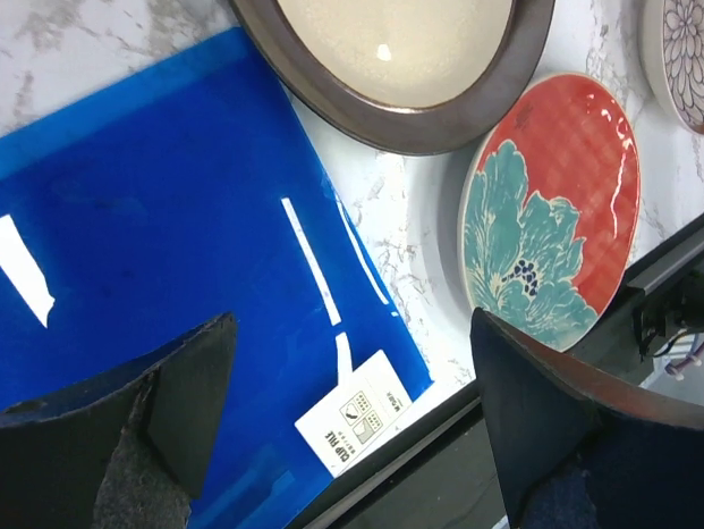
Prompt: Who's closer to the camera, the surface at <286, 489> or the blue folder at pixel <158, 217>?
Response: The blue folder at pixel <158, 217>.

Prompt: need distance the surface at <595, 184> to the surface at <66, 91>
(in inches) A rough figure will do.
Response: Approximately 15 inches.

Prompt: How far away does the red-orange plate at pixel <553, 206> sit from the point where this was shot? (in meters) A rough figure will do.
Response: Approximately 0.35 meters.

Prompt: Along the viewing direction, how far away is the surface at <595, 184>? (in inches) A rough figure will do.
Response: Approximately 15 inches.

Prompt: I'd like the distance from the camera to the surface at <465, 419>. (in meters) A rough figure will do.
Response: Approximately 0.36 meters.

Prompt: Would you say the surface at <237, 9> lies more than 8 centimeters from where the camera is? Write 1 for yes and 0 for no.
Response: 1

